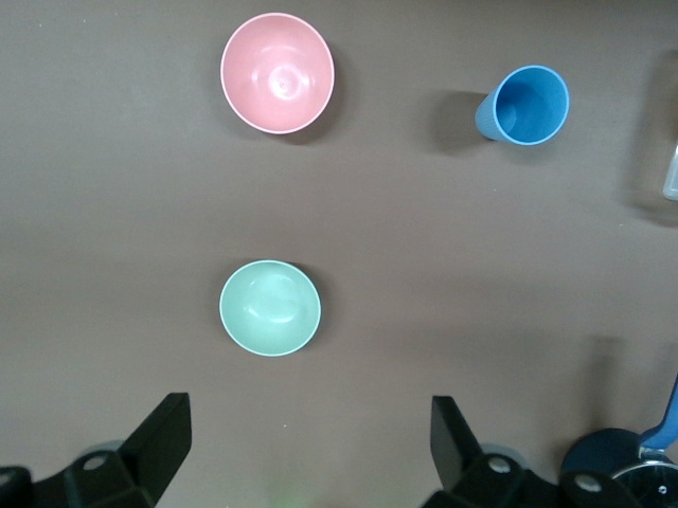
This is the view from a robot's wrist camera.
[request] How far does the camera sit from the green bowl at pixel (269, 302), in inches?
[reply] Maybe 23.3 in.
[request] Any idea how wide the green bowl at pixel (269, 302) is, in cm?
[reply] Roughly 13.8 cm.
